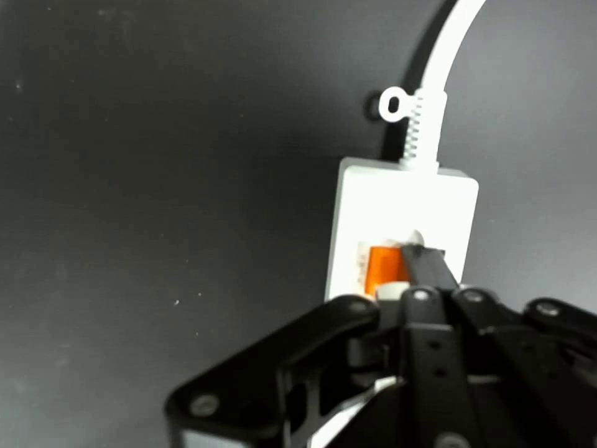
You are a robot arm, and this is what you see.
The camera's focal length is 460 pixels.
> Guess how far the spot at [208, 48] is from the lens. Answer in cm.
18.9
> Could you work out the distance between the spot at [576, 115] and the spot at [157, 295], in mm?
203
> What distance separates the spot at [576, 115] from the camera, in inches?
7.3
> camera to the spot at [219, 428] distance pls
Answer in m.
0.083
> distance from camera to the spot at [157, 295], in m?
0.218
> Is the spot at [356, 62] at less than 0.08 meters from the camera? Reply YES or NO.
NO
